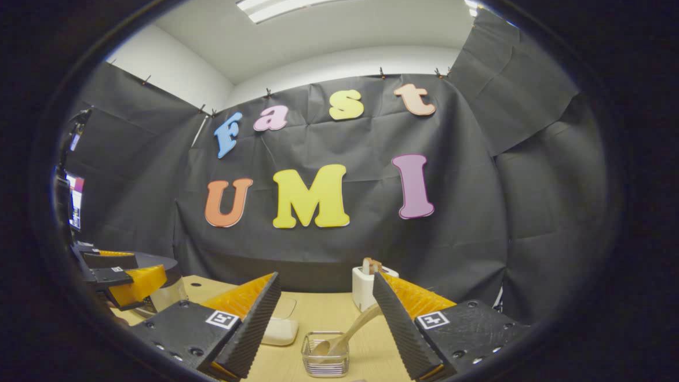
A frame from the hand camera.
Input: How far is pixel column 363, row 246 to pixel column 314, row 60? Answer in centimetres. Answer in a sentence.
Output: Pixel column 363, row 246 and pixel column 314, row 60 sit about 253.3 cm from each other.
Input: Let me know the depth of pixel column 407, row 164. Answer in centimetres. Tell me briefly.
Output: Pixel column 407, row 164 sits 77.1 cm from the camera.
Input: Hey, which is nearer the camera, pixel column 362, row 83 or pixel column 314, row 60? Answer in a sentence.
Output: Comparing pixel column 362, row 83 and pixel column 314, row 60, the smaller distance from the camera belongs to pixel column 362, row 83.
Input: Depth to pixel column 363, row 246, please. Answer in centimetres. Answer in a sentence.
Output: The estimated depth of pixel column 363, row 246 from the camera is 72.4 cm.
